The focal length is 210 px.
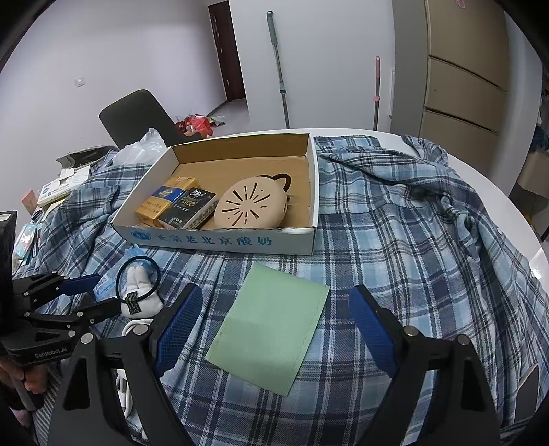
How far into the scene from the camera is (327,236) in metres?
0.210

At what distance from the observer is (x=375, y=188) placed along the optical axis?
254mm

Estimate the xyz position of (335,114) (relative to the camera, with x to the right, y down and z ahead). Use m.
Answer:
(0.393, -0.726, 1.158)

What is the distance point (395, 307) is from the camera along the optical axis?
145mm

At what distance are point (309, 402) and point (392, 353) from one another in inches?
3.68

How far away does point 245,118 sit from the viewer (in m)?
2.683

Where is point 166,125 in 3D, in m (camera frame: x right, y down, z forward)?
(-0.512, -0.497, 0.828)

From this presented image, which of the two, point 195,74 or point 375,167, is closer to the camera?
point 375,167

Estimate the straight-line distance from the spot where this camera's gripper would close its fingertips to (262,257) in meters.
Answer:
0.074

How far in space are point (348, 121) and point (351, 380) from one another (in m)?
1.394

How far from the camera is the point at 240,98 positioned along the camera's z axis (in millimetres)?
3485

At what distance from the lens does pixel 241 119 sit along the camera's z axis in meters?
2.680

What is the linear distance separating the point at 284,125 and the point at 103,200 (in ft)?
4.089

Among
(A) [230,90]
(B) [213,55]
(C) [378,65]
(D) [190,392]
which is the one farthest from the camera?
(A) [230,90]

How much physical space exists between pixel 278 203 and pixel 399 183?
0.168 m

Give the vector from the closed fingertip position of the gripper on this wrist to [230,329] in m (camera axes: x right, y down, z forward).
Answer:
(-0.035, 0.042, 0.021)

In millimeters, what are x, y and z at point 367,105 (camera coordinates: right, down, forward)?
(588, -775, 1056)

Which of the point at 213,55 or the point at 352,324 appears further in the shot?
the point at 213,55

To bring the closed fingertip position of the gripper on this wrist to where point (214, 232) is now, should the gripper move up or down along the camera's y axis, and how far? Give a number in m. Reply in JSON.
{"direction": "up", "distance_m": 0.034}

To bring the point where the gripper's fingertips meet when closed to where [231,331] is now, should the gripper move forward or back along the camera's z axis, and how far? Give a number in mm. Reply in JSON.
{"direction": "forward", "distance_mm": 20}

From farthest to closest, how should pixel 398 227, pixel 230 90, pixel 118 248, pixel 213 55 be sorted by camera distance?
pixel 230 90 → pixel 213 55 → pixel 118 248 → pixel 398 227

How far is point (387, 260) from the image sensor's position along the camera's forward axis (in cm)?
17.8

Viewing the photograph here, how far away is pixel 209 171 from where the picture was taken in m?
0.312

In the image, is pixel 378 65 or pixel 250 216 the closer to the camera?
pixel 250 216

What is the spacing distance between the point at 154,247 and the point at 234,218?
0.112 meters

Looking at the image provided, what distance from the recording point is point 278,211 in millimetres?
195

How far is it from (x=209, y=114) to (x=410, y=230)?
146.33 inches
